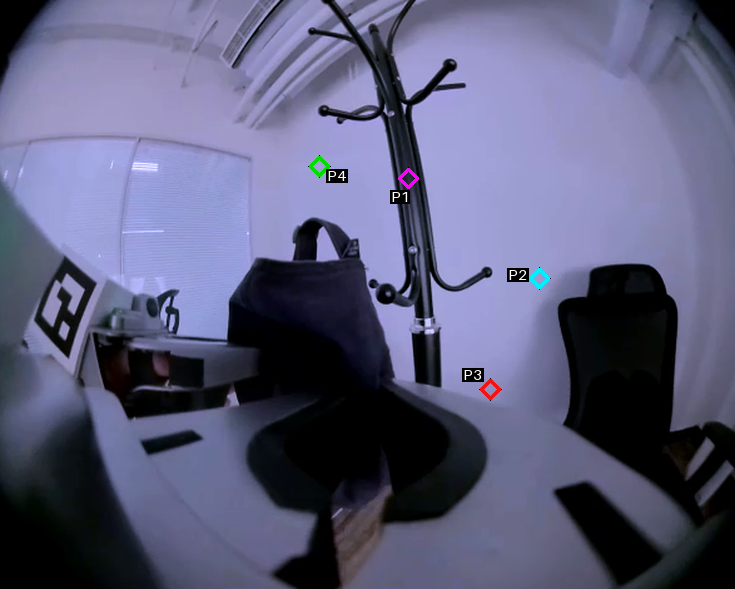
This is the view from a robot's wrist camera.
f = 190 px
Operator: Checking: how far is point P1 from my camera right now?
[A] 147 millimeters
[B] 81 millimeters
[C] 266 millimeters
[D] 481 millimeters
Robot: [C] 266 millimeters
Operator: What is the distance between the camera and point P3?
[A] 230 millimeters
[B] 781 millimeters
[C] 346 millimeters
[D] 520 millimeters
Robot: [B] 781 millimeters
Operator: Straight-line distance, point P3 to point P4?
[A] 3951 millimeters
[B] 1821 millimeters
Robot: [B] 1821 millimeters
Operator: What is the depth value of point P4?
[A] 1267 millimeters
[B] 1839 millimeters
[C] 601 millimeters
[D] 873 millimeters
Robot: [A] 1267 millimeters
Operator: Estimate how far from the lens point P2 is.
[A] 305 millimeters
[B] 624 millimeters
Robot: [B] 624 millimeters
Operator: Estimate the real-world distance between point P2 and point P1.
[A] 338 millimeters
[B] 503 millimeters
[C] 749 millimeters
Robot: [C] 749 millimeters
